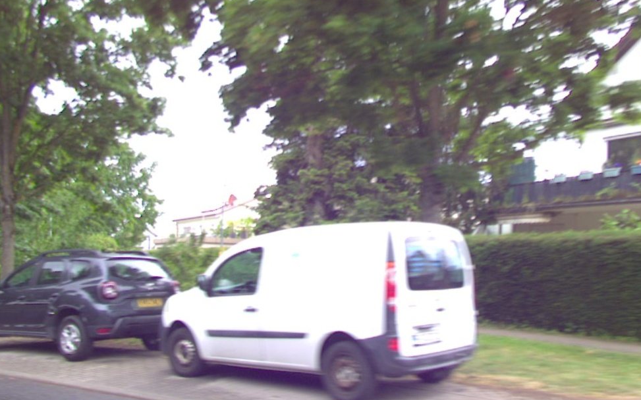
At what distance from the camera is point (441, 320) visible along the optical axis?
6.64 metres

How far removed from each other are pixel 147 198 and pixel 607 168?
6297cm

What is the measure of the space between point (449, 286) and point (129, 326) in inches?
202

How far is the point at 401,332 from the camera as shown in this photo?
20.5 ft

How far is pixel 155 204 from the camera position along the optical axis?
79.4m

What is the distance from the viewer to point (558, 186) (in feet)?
75.5

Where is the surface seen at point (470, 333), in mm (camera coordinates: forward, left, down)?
(7036, -1636, 1412)

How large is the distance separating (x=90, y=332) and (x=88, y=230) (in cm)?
1893

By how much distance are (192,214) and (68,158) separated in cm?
5309

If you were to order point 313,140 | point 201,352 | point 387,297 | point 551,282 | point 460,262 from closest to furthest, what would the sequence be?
point 387,297
point 460,262
point 201,352
point 551,282
point 313,140

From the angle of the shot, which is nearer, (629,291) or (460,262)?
(460,262)

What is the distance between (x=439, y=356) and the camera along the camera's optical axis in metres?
6.38

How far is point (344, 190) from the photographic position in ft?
74.5

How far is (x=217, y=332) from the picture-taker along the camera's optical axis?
768 cm

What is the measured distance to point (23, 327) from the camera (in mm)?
10557

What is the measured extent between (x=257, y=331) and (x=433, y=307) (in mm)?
1973

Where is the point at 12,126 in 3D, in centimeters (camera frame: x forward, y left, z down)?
(1539, 702, -160)

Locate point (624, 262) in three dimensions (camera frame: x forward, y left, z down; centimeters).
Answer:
(1193, -559, 113)

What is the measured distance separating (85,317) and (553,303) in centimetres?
892

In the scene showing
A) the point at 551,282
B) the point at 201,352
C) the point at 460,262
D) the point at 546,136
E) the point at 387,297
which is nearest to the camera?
the point at 387,297

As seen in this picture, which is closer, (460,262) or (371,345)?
(371,345)

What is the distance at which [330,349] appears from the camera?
6.79 metres

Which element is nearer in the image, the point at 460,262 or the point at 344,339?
the point at 344,339
